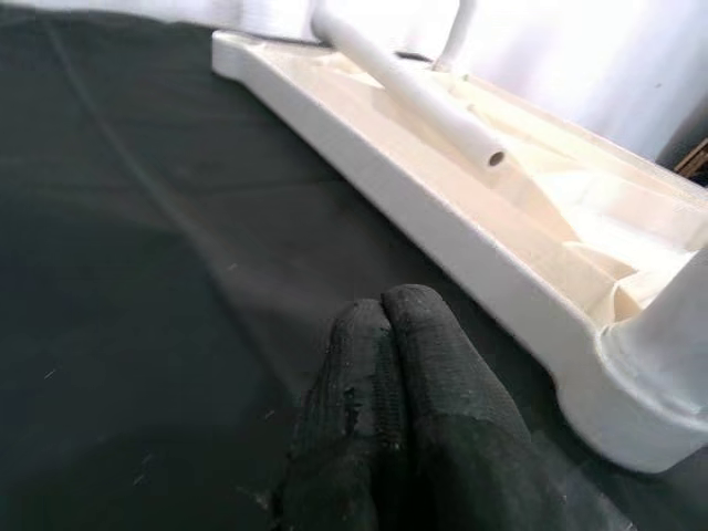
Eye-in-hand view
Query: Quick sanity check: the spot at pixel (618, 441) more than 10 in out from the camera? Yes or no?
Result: No
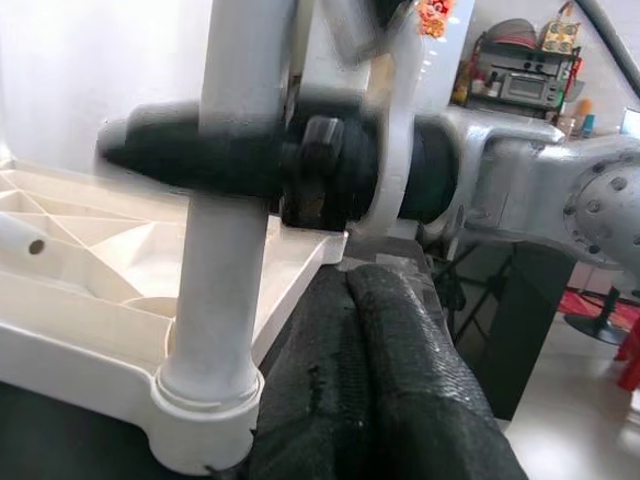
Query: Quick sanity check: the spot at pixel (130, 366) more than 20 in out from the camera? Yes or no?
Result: No
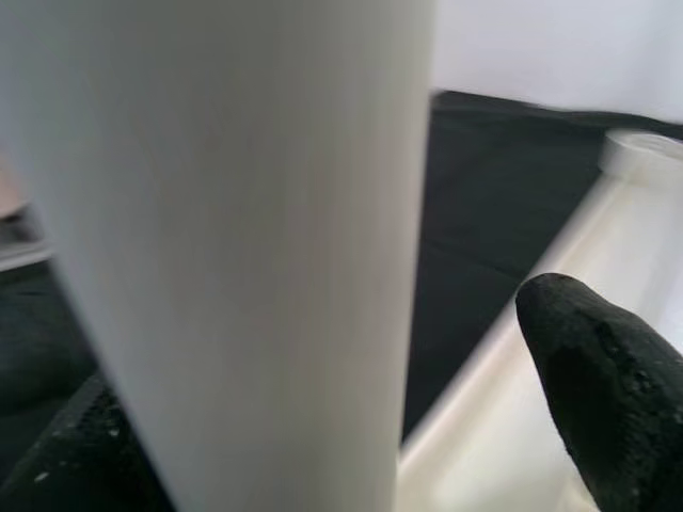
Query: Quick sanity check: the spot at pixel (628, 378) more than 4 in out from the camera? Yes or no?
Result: No
